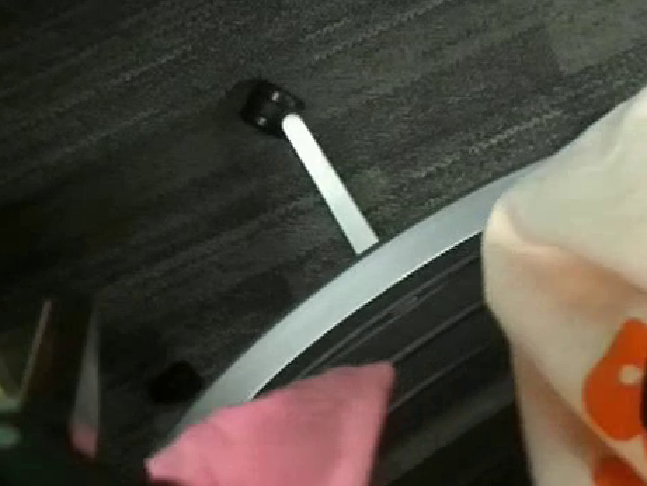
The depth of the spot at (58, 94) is 1.25 metres.
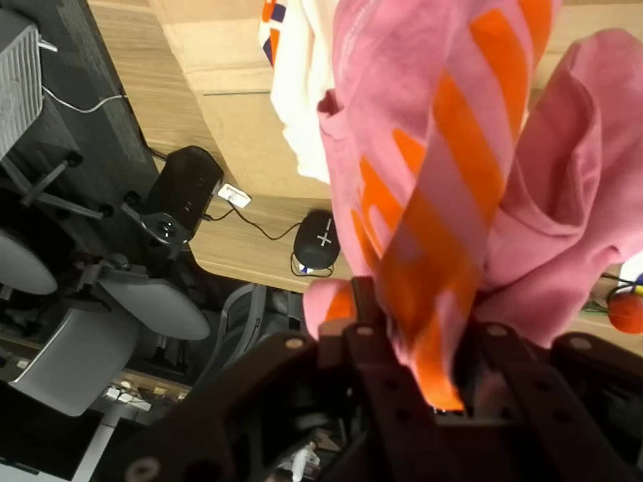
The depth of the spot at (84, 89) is 1.93 metres.
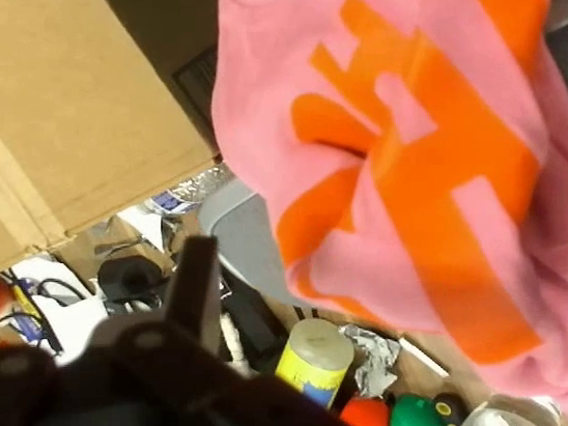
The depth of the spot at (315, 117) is 0.18 metres.
